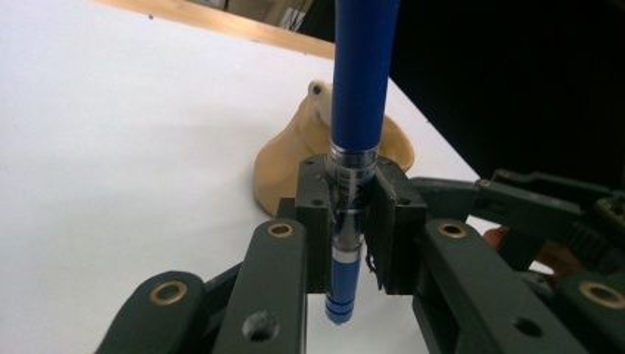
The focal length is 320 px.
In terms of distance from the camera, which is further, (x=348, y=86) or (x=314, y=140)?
(x=314, y=140)

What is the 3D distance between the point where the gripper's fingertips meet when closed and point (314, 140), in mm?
69

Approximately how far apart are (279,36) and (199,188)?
1.194ft

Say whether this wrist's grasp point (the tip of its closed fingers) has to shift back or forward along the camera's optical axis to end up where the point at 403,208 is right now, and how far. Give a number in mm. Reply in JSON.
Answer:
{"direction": "back", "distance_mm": 36}

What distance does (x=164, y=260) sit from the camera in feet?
0.524

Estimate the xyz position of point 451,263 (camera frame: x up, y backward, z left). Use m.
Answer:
(-0.016, -0.061, -0.026)

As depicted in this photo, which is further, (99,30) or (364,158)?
(99,30)

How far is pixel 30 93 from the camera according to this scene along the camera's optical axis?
0.182m

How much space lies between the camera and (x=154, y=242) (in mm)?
163

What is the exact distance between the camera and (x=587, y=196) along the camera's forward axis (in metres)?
0.169

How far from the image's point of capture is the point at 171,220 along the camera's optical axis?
0.578ft

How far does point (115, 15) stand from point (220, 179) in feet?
0.604

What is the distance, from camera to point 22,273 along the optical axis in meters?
0.127

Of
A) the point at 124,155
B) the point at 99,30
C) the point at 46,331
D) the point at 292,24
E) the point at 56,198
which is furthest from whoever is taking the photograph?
the point at 292,24

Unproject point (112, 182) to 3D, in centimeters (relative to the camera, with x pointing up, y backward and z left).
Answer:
(-0.3, -17.2, 10.8)

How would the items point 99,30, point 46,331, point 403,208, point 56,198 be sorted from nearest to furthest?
point 403,208
point 46,331
point 56,198
point 99,30

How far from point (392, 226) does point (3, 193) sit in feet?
0.558

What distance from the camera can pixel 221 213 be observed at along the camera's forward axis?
0.197 m

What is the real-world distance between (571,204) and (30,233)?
25.4 centimetres

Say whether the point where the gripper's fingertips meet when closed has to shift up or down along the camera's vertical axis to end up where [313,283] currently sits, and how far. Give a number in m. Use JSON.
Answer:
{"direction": "down", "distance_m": 0.026}

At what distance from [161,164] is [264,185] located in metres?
0.065

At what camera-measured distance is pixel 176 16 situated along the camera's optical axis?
36.4 centimetres

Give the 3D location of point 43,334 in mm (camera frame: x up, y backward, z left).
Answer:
(-59, -119, 101)

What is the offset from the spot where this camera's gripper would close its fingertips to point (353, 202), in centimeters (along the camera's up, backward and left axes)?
(-0.5, 2.1, -0.2)

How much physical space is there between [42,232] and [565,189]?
0.862ft

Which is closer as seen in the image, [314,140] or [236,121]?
[314,140]

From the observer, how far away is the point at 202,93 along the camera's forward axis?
264 millimetres
